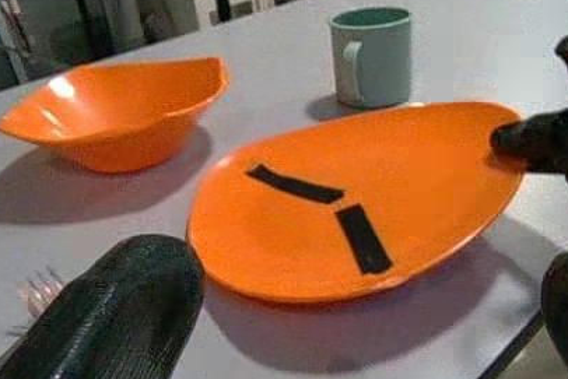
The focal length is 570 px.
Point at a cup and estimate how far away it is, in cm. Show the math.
Position in the image: (370, 38)
Opposite edges: (335, 57), (410, 57)
Span in the image = 410 - 335 = 75 px
Physical span ≈ 7.1 cm
Distance = focal length × physical span / span in the image = 570 × 7.1 / 75 = 54.0 cm
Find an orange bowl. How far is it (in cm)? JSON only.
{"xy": [112, 116], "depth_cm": 54.1}
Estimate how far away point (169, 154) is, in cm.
47.6
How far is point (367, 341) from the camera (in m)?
0.28
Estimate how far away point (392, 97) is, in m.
0.54
